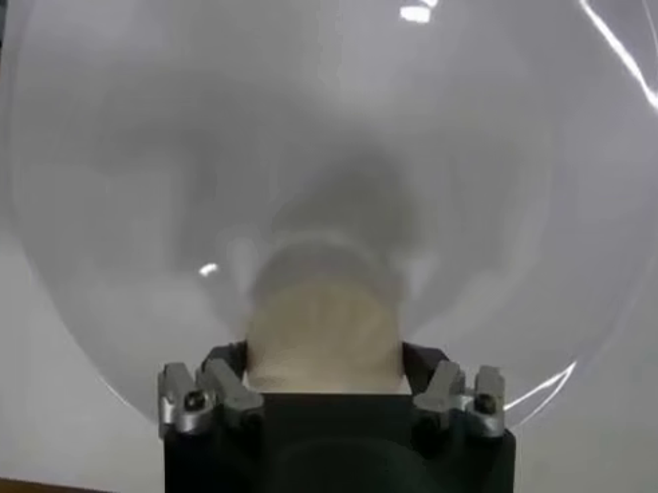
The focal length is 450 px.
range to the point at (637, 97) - 9 inches.
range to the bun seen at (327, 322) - 9 inches.
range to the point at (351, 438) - 5 inches.
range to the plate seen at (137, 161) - 8 inches.
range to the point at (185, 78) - 8 inches.
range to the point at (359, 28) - 9 inches.
